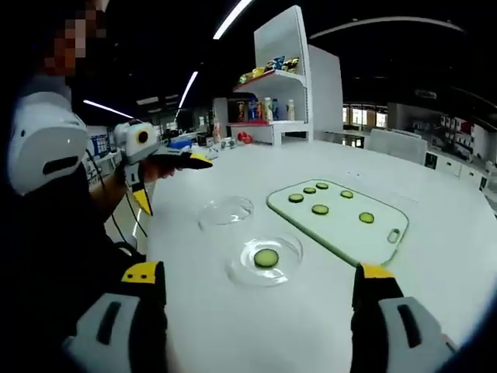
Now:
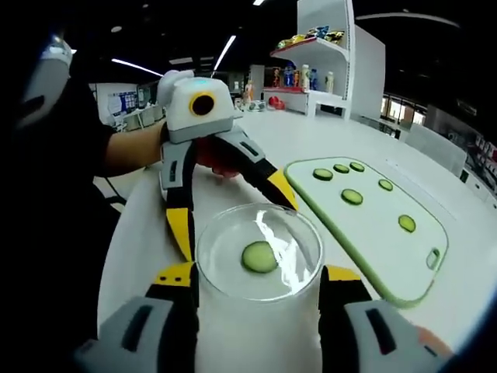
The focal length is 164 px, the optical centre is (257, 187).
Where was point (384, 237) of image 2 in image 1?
[349, 230]
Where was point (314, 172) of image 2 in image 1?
[289, 198]
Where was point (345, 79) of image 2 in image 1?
[305, 104]
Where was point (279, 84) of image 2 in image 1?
[244, 118]
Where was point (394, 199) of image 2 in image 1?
[355, 202]
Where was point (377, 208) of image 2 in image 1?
[341, 213]
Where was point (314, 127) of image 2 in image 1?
[281, 155]
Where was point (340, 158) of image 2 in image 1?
[308, 181]
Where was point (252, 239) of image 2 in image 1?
[258, 249]
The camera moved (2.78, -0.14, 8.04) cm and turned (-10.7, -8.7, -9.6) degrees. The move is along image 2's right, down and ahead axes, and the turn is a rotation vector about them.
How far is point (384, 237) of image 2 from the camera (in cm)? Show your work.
Same point in image 1: (349, 230)
Lens distortion: too large to triangulate
Depth ≈ 14.1 cm
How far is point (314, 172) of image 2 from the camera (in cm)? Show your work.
Same point in image 1: (289, 198)
Lens distortion: small
Without the rotation = (289, 198) rotated by (10.7, 8.7, 9.6) degrees = (316, 175)
Parallax in y = 175 - 172 = 3 px, too small to triangulate
Depth ≈ 25.4 cm
